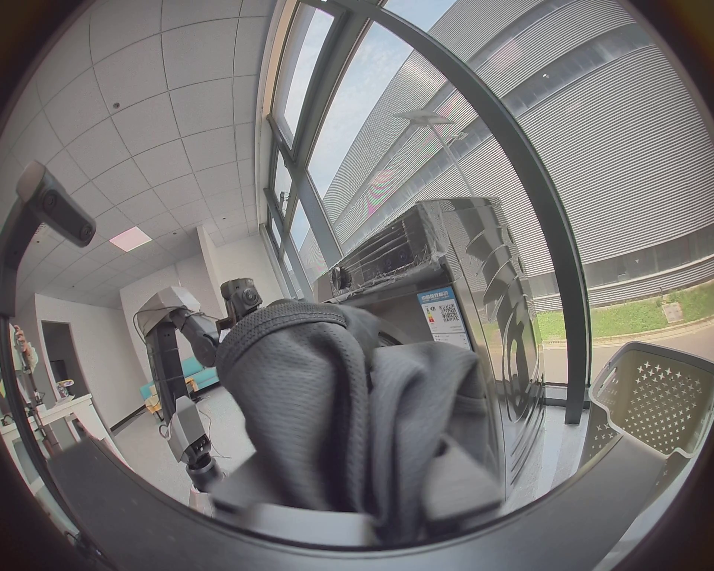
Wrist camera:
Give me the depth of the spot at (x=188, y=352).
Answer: Approximately 352.1 centimeters.
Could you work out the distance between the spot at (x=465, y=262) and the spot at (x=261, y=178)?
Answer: 357.0 centimeters
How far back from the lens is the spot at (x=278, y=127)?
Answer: The depth is 165.5 centimeters.
